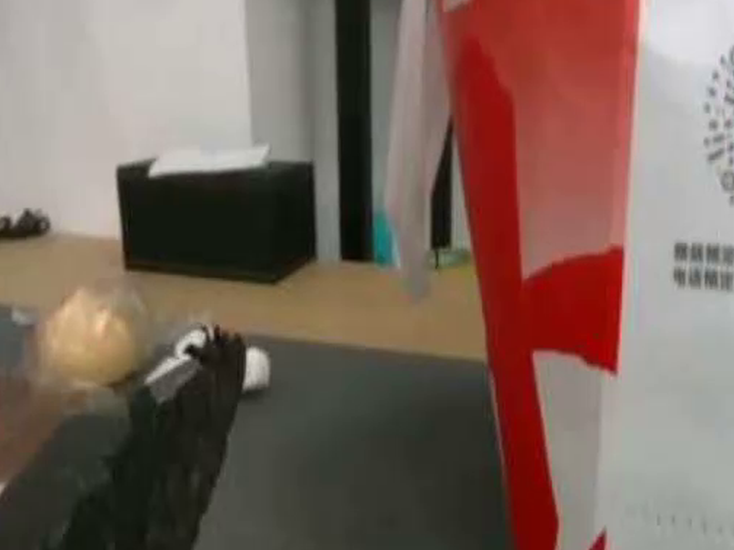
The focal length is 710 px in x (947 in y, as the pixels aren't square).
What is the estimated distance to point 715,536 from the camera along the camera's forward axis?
219 mm

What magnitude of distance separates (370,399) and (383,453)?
8.0 centimetres

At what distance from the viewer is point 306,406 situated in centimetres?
55.9

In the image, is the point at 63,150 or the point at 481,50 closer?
the point at 481,50

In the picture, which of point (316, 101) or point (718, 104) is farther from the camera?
point (316, 101)

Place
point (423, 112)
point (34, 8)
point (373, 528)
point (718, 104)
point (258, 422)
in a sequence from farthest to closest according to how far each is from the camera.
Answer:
point (34, 8)
point (258, 422)
point (373, 528)
point (423, 112)
point (718, 104)

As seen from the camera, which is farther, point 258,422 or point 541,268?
point 258,422

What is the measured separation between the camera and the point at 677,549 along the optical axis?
22.4 cm

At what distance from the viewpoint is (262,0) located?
997 millimetres

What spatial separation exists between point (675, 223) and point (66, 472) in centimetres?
18.5

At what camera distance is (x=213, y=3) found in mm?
963

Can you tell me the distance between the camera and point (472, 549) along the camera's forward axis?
0.386 metres

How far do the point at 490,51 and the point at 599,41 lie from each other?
1.65 inches

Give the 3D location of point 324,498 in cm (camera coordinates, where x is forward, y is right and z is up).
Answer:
(44.2, -2.6, -10.4)

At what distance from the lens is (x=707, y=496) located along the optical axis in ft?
0.719

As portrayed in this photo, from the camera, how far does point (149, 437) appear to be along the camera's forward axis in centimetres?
10.0

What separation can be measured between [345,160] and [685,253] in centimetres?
90.4

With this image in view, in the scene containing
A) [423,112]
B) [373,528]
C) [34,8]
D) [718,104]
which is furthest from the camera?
[34,8]

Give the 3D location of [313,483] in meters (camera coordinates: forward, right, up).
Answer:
(0.457, -0.033, -0.100)

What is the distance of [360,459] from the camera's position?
480 mm

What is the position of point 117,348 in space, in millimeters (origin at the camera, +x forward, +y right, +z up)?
(616, -200, -47)

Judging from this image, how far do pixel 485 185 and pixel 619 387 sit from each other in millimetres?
77

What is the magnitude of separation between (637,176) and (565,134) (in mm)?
26
